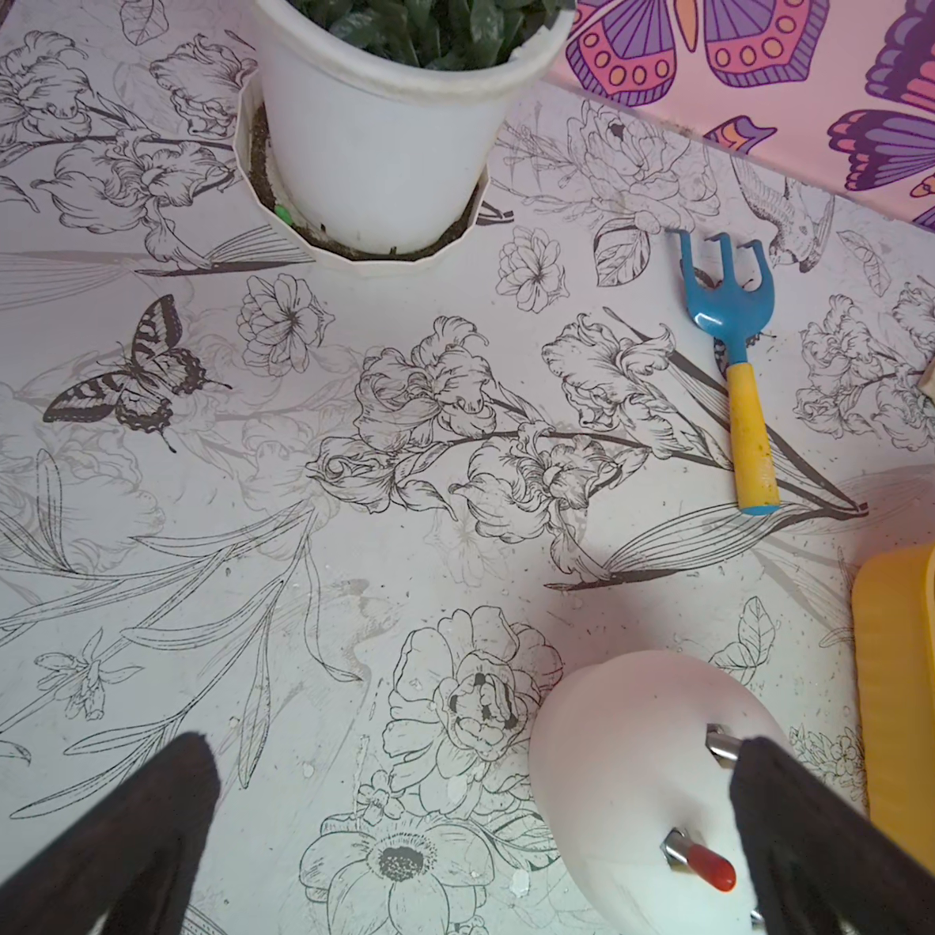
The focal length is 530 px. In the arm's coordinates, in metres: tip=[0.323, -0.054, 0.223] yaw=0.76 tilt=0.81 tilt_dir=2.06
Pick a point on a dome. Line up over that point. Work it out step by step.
Dome: at (633, 781)
Where the gripper would land: (374, 684)
Offset right in the picture: about 0.096 m
Offset up in the picture: about -0.031 m
Picture right, in the arm's axes = (cos(yaw), sin(yaw)) = (cos(0.76), sin(0.76)) = (0.725, 0.689)
Picture up, in the arm's axes = (-sin(yaw), cos(yaw)) = (-0.689, 0.725)
Move = offset right * picture right + offset up * picture up = 0.096 * (0.725, 0.689) + (-0.031) * (-0.689, 0.725) = (0.091, 0.044) m
Target = tip + move = (0.323, -0.054) + (0.091, 0.044) = (0.414, -0.010) m
Length of the move = sqrt(0.091^2 + 0.044^2) = 0.101 m
Already lined up (within 0.02 m)? 0.101 >= 0.02, so no
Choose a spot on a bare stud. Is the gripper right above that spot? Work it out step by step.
Bare stud: at (721, 746)
Where the gripper would land: (374, 684)
Offset right in the picture: about 0.128 m
Offset up in the picture: about -0.018 m
Picture right, in the arm's axes = (cos(yaw), sin(yaw)) = (cos(0.76), sin(0.76)) = (0.725, 0.689)
Picture up, in the arm's axes = (-sin(yaw), cos(yaw)) = (-0.689, 0.725)
Move = offset right * picture right + offset up * picture up = 0.128 * (0.725, 0.689) + (-0.018) * (-0.689, 0.725) = (0.105, 0.075) m
Target = tip + move = (0.323, -0.054) + (0.105, 0.075) = (0.428, 0.021) m
Length of the move = sqrt(0.105^2 + 0.075^2) = 0.129 m
Lined up (within 0.02 m)? 0.129 >= 0.02, so no
